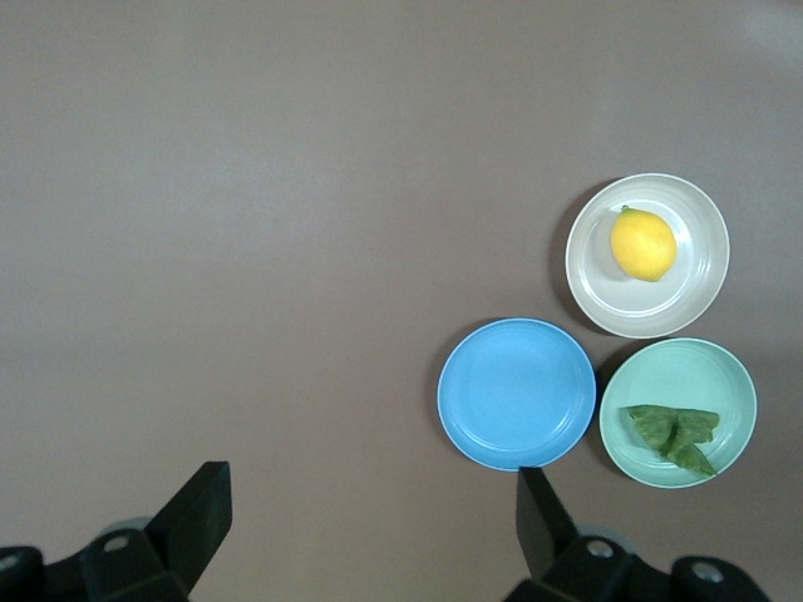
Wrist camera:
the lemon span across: 7.1 centimetres
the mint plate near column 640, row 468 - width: 19.9 centimetres
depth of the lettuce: 61.6 centimetres
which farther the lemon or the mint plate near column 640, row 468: The mint plate
